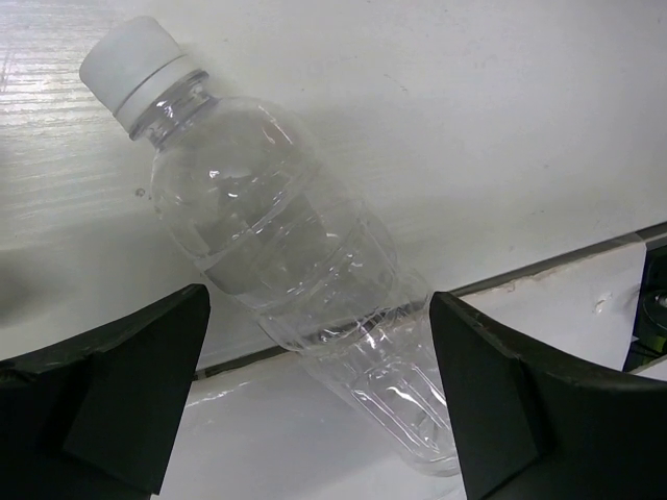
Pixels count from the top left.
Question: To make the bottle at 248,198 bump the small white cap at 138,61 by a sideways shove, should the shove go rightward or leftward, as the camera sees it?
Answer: leftward

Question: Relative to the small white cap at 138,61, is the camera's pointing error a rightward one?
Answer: yes

